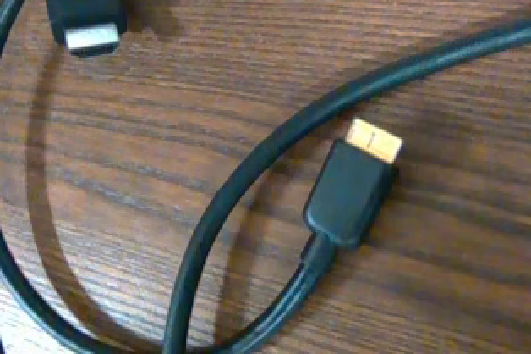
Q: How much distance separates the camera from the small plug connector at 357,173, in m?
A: about 0.12 meters
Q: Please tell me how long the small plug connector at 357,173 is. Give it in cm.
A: about 3 centimeters
